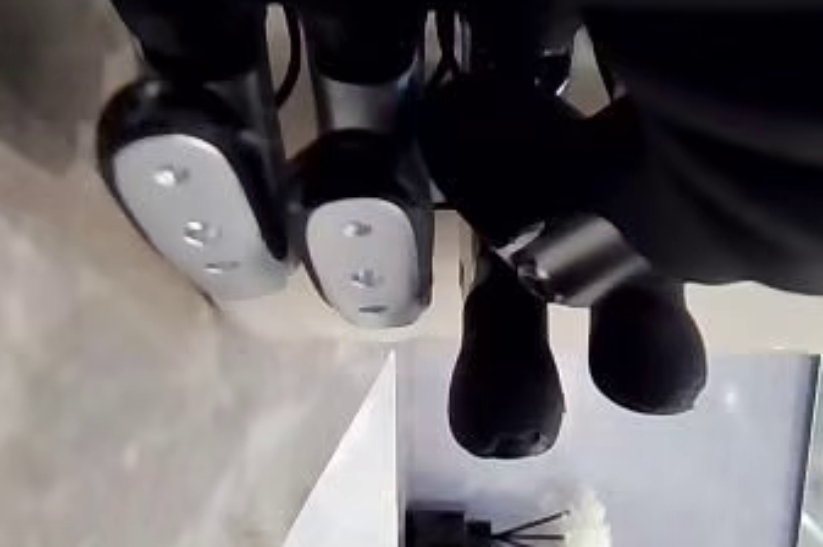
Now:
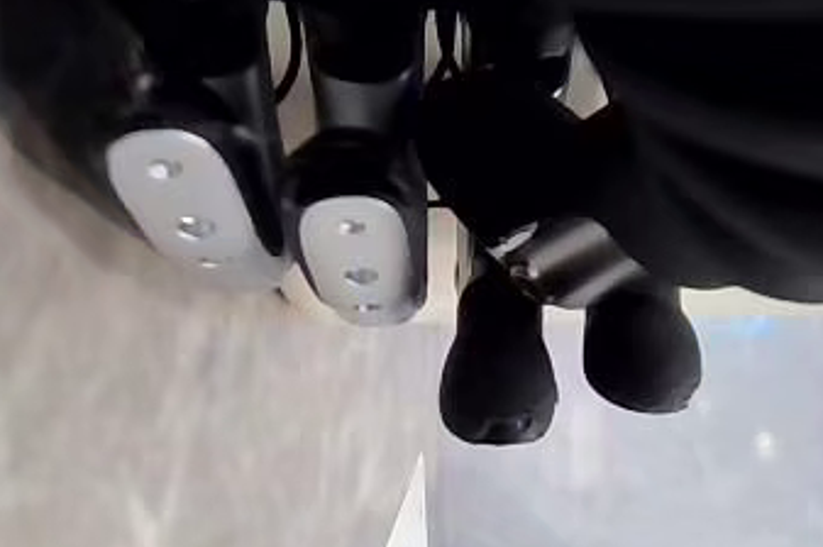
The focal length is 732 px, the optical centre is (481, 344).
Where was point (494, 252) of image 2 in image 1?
on the gripper
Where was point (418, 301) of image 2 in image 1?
on the gripper
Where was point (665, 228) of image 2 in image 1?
on the gripper
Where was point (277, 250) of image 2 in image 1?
on the gripper
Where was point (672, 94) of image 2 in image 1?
on the gripper
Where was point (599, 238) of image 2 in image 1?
on the gripper
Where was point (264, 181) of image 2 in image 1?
on the gripper
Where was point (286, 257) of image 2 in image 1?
on the gripper
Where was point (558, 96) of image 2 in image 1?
on the gripper
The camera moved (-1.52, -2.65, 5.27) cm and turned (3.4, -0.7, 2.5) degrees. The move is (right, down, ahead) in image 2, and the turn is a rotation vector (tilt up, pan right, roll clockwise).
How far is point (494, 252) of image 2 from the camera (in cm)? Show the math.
Match in image 1: it moves with the camera, so can't triangulate
Depth by eye ≈ 9.3 cm
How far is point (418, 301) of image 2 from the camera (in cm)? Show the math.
Match in image 1: it moves with the camera, so can't triangulate
Depth by eye ≈ 11.2 cm
